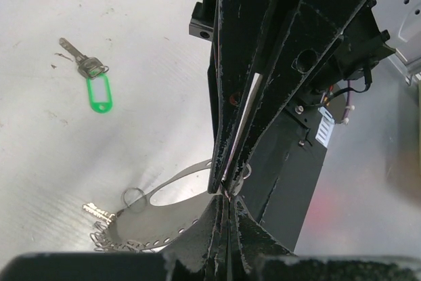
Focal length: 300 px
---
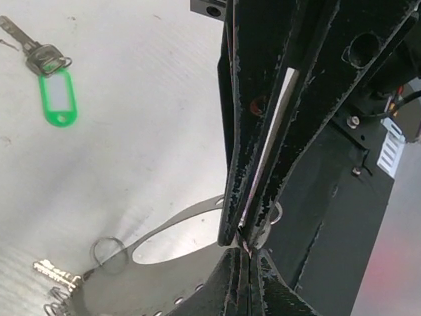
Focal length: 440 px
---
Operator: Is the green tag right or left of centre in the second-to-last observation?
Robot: left
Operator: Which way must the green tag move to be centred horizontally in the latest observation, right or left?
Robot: right
